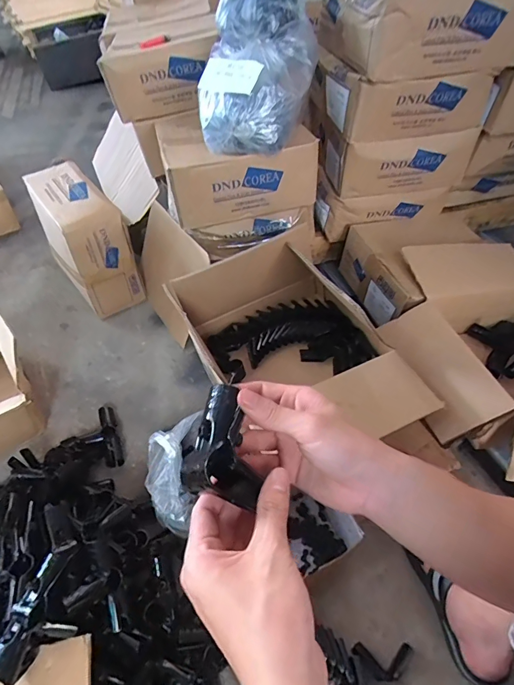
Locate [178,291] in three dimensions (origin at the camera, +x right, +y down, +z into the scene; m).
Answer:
(-0.160, -0.103, 0.805)

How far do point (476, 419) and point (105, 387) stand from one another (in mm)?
769

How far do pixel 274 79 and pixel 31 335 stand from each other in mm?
843

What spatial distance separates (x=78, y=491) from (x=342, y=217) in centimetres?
85.2

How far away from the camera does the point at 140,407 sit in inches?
35.35

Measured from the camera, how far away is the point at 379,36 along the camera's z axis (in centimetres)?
75.9

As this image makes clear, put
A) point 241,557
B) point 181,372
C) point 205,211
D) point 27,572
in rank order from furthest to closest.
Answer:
1. point 181,372
2. point 205,211
3. point 27,572
4. point 241,557

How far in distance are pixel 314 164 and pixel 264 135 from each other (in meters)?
0.151

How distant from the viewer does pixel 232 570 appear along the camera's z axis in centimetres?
25.4

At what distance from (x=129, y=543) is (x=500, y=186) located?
123.9 cm

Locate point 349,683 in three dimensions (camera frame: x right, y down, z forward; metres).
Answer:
(0.132, 0.488, 0.567)

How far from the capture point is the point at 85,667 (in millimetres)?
492

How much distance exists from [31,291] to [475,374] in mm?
1153

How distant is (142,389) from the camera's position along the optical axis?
0.929 metres

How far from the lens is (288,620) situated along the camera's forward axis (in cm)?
22.5

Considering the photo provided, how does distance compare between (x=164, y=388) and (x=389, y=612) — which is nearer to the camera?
(x=389, y=612)

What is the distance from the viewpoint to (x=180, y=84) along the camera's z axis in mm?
968

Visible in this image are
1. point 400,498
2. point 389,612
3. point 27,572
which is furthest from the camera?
point 389,612

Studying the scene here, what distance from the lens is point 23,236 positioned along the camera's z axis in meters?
1.376

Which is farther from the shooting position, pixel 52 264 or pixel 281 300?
pixel 52 264

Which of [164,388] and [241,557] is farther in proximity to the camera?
[164,388]

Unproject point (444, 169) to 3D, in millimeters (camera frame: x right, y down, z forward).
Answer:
(450, -416, 953)

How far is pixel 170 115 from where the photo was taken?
1.013 metres
